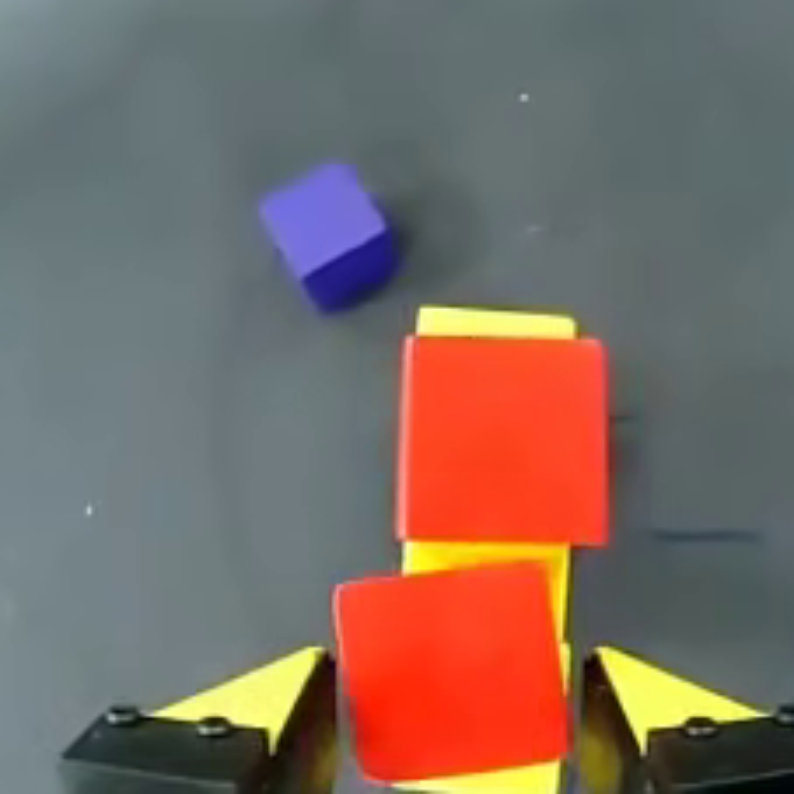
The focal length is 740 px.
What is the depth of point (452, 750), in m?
0.093
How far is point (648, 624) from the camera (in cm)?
21.1
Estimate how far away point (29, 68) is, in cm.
26.2
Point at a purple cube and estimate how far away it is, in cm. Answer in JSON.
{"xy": [327, 225], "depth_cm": 21.0}
